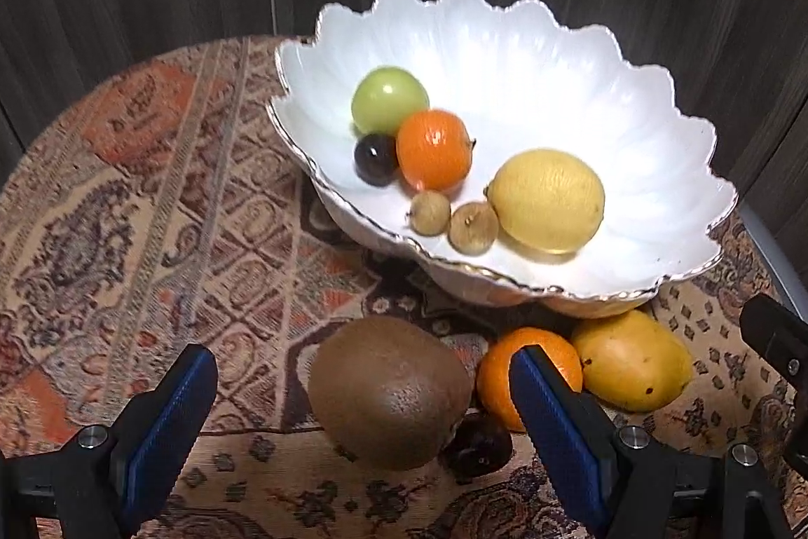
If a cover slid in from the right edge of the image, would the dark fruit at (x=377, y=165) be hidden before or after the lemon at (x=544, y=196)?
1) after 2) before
1
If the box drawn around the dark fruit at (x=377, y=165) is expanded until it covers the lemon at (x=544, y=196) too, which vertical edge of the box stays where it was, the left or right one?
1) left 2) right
1
